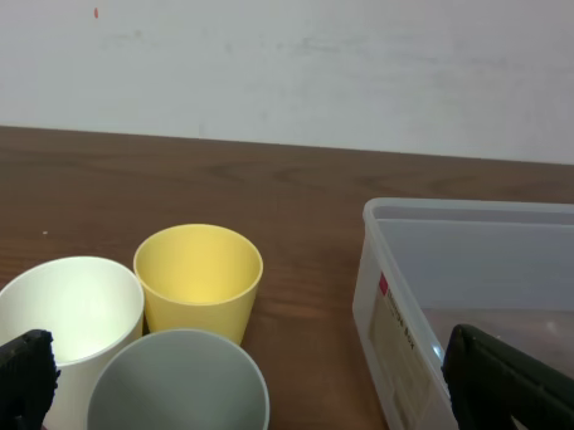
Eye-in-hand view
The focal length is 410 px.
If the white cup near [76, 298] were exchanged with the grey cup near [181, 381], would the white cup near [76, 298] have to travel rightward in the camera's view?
Yes.

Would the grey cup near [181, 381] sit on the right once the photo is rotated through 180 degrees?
Yes.

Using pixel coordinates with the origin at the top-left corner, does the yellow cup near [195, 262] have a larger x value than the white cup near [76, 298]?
Yes.

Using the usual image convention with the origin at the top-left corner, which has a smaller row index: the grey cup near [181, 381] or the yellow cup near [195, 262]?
The yellow cup.

